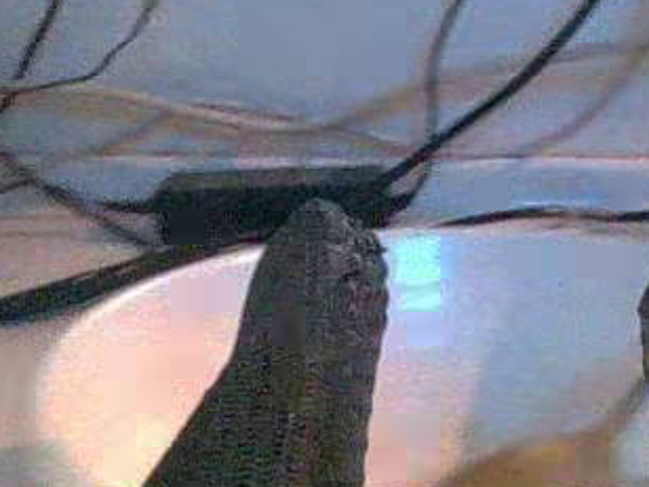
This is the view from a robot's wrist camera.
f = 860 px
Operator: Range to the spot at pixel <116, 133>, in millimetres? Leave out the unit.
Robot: 557
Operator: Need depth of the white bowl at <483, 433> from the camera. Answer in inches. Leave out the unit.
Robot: 8.5
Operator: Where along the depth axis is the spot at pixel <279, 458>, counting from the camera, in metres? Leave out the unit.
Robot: 0.066
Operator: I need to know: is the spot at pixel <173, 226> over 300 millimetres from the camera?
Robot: yes
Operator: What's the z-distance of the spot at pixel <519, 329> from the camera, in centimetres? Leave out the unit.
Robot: 22.4
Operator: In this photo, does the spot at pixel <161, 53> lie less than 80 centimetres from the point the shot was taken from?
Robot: yes
